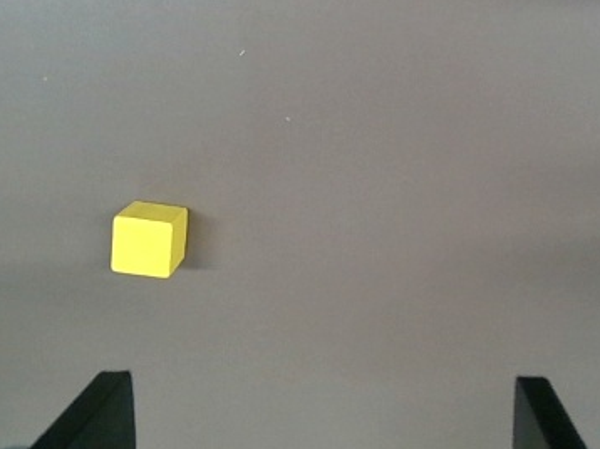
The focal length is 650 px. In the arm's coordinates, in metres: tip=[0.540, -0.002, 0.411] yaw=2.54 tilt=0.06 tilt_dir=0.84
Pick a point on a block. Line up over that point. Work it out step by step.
Block: pixel (148, 238)
Going straight down, the gripper lands at: (359, 144)
Gap right in the image ≈ -0.175 m
Gap up in the image ≈ -0.068 m
Image right, in the arm's axes = (cos(yaw), sin(yaw)) = (cos(2.54), sin(2.54)) = (-0.824, 0.566)
Image up, in the arm's axes = (-sin(yaw), cos(yaw)) = (-0.566, -0.824)
Move = gap right · image right + gap up · image up = -0.175 · (-0.824, 0.566) + (-0.068) · (-0.566, -0.824) = (0.183, -0.043) m
New position = tip + move = (0.540, -0.002) + (0.183, -0.043) = (0.723, -0.045) m
Length of the move = √(0.183² + (-0.043)²) = 0.188 m
Already lined up (within 0.02 m)? 0.188 ≥ 0.02, so no
